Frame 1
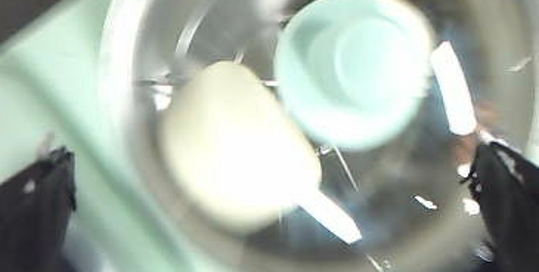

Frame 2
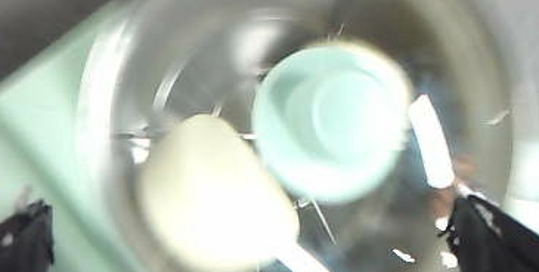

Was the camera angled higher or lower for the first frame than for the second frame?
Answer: lower
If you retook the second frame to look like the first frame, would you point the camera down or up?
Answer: down
